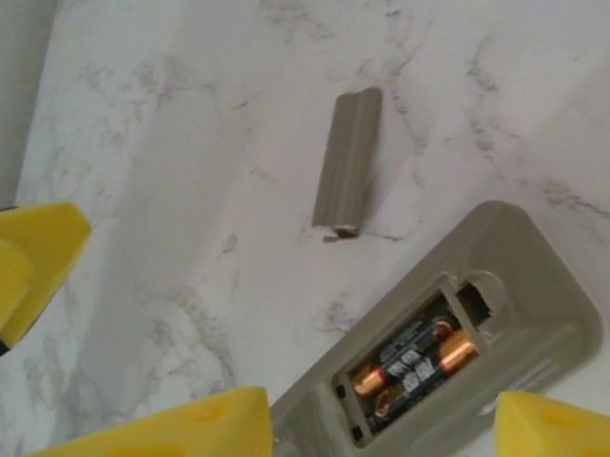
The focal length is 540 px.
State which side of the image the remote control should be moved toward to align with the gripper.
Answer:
left
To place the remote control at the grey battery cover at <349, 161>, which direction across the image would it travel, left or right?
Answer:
left
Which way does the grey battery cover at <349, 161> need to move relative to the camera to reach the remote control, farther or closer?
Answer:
closer
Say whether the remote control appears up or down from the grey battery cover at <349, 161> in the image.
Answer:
down
